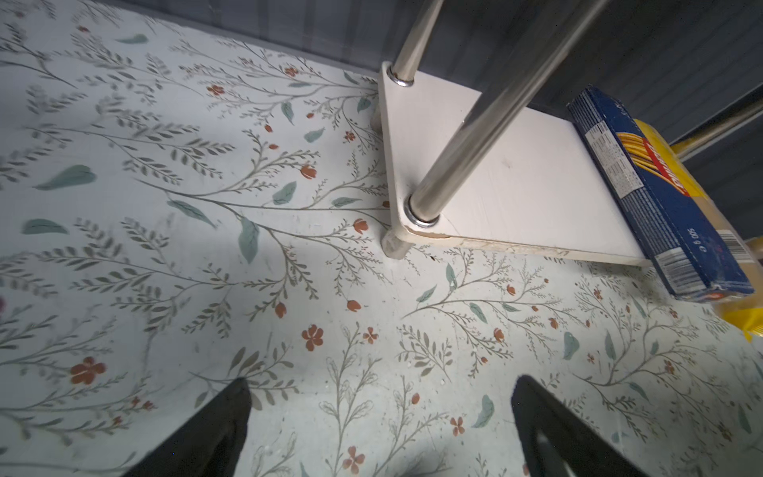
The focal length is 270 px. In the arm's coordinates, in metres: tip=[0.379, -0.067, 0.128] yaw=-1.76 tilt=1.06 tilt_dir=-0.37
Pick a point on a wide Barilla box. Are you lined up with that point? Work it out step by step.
Wide Barilla box: at (682, 244)
Spot straight below the gripper: (330, 406)
Offset right in the image: about 0.312 m
Offset up in the image: about 0.125 m
Image right, in the arm's axes = (cos(yaw), sin(yaw)) = (cos(-1.76), sin(-1.76)) = (-0.188, -0.982)
Image up, in the arm's axes = (-sin(yaw), cos(yaw)) = (0.982, -0.188)
Move = offset right * image right + offset up * image up = 0.312 * (-0.188, -0.982) + 0.125 * (0.982, -0.188) = (0.064, -0.330) m
Target = tip + move = (0.379, -0.067) + (0.064, -0.330) = (0.443, -0.397) m
Distance to move = sqrt(0.064^2 + (-0.330)^2) = 0.336 m
Lined up (within 0.02 m)? 0.336 >= 0.02, so no
